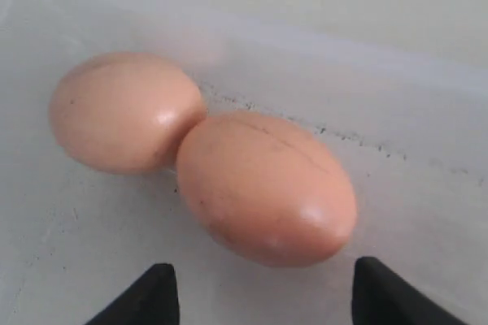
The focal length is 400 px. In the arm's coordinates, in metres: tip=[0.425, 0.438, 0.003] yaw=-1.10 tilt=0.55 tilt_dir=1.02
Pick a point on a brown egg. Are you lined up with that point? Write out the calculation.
Brown egg: at (268, 190)
Spot straight below the gripper: (280, 282)
Gap right in the image ≈ 0.006 m (measured parallel to the ground, though from here the point appears left of the landing spot)
Gap up in the image ≈ 0.029 m
Image right, in the arm's axes = (cos(yaw), sin(yaw)) = (cos(-1.10), sin(-1.10)) = (0.454, -0.891)
Image up, in the arm's axes = (-sin(yaw), cos(yaw)) = (0.891, 0.454)
Move = gap right × image right + gap up × image up = 0.006 × (0.454, -0.891) + 0.029 × (0.891, 0.454) = (0.029, 0.008) m
Goal = tip + move = (0.425, 0.438) + (0.029, 0.008) = (0.454, 0.446) m
Length of the move = √(0.029² + 0.008²) = 0.030 m
Lined up (within 0.02 m)? 0.030 ≥ 0.02, so no
